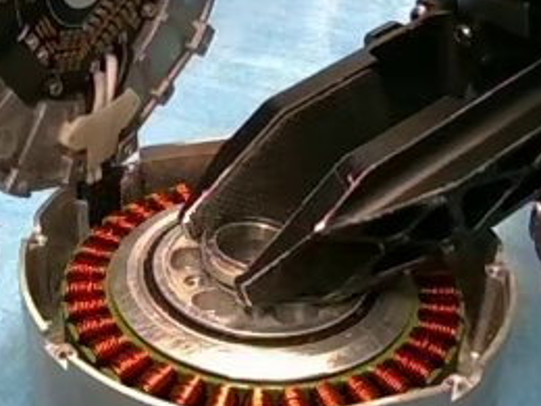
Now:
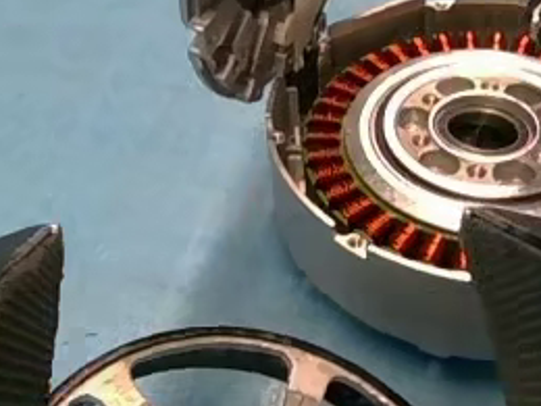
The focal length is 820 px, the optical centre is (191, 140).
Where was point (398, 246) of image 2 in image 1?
[123, 370]
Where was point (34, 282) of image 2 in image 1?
on the gripper
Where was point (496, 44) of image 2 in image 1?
hidden
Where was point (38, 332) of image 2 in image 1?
on the gripper
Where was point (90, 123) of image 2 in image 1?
out of view
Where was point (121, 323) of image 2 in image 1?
out of view
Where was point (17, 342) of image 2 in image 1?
on the gripper
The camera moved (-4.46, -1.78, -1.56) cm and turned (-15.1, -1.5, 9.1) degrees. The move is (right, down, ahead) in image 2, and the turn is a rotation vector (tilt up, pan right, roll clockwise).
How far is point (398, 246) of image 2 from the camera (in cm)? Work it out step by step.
Match in image 1: (123, 370)
Lens distortion: small
Corrected for the turn = (123, 370) rotated by (15.1, 1.5, -9.1) degrees = (166, 155)
Parallax in x = 166 − 398 = -232 px
Pixels from centre = 166 − 191 = -25 px
Depth = (focal length × move right − pixels from centre × move ahead) / parallax = (820 × (-4.46) − (-25) × (-1.56)) / (-232) = (-3657.2 − 39) / (-232) = -3696.2 / (-232) = 15.9 cm
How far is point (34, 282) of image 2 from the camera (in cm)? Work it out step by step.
Match in image 1: it moves with the camera, so can't triangulate
Depth ≈ 9.5 cm
